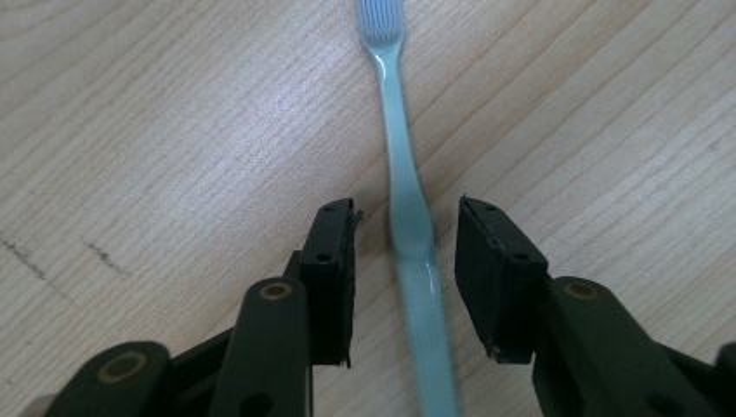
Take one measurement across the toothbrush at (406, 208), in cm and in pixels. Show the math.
Actual size: about 1.1 cm
Endpoints: (388, 211), (426, 205)
Size in the image = sqrt((426 - 388)^2 + (211 - 205)^2) = 38 px
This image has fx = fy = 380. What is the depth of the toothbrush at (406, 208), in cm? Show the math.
Distance = focal length * actual size / size in the image = 380 * 1.1 / 38 = 11.0 cm
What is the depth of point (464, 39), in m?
0.10
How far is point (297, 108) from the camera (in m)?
0.11
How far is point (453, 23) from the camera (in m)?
0.10
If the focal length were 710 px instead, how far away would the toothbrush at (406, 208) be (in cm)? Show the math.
Distance = focal length * actual size / size in the image = 710 * 1.1 / 38 = 20.6 cm
